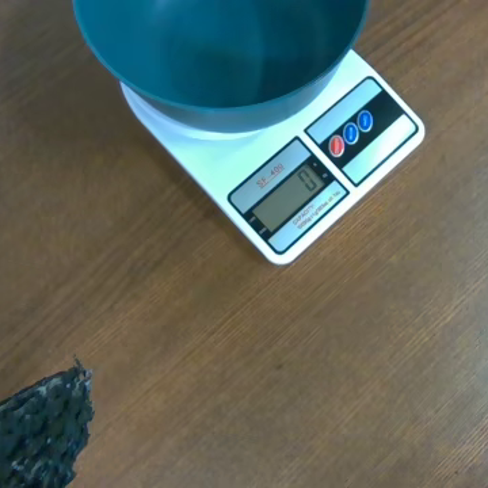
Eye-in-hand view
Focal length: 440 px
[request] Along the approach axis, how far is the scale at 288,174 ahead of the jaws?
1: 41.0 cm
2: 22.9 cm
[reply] 2: 22.9 cm
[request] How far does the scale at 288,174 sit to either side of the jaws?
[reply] Left: 0.9 cm.
